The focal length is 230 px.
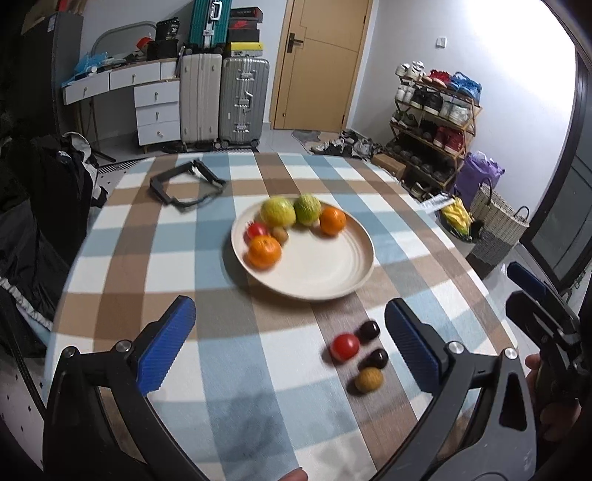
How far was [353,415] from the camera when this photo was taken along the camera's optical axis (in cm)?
16.1

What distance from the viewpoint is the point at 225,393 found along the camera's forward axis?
0.544 feet

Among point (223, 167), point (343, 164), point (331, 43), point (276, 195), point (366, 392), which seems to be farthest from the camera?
point (331, 43)

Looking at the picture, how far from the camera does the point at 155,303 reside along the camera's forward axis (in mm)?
222

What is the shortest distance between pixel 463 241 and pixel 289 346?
0.888 meters

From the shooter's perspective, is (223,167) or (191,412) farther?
(223,167)

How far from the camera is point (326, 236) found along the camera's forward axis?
35.0 centimetres

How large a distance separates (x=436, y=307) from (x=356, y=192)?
0.301 metres

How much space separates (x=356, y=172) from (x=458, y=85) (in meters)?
1.298

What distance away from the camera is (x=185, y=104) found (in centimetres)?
133.5

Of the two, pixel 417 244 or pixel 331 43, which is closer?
pixel 417 244

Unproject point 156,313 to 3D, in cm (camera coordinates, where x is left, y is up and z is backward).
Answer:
(14.9, -9.1, -21.2)

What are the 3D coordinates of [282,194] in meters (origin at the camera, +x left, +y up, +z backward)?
(0.013, 0.073, -0.433)

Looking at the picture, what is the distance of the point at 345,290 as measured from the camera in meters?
0.250

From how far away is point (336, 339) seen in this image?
206 mm

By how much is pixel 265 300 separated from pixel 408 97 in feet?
5.865

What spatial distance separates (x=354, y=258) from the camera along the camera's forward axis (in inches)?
12.62

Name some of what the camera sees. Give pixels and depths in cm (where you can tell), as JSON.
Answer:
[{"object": "cream plate", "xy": [333, 292]}, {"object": "small red fruit", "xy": [256, 229], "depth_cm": 30.6}, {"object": "red tomato", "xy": [345, 347], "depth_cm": 19.6}, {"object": "woven basket", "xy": [497, 221]}, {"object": "kiwi", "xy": [280, 234], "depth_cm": 30.7}, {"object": "brownish-yellow fruit", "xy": [368, 379], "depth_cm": 17.2}]
